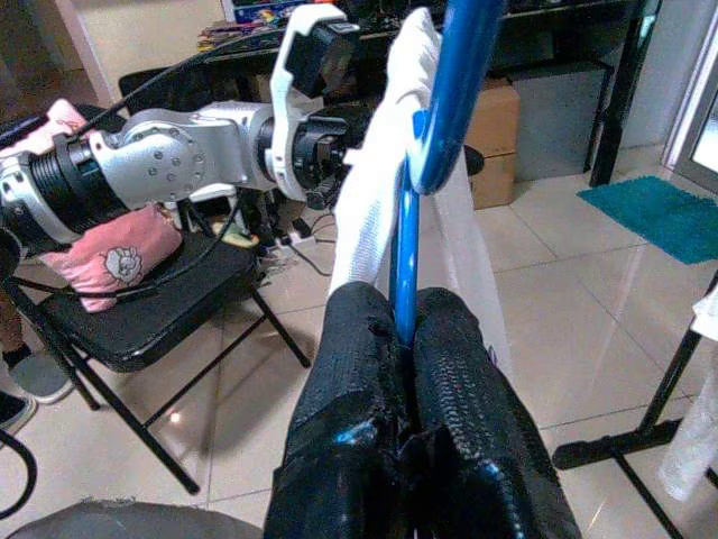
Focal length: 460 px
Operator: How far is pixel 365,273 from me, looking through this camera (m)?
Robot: 0.106m
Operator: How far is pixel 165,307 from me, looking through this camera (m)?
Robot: 0.900m
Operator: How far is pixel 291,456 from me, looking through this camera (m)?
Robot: 0.062m
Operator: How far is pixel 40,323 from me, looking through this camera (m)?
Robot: 0.903m
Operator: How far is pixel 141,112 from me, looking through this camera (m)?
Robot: 0.310m
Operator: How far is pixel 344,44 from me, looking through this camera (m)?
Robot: 0.279m
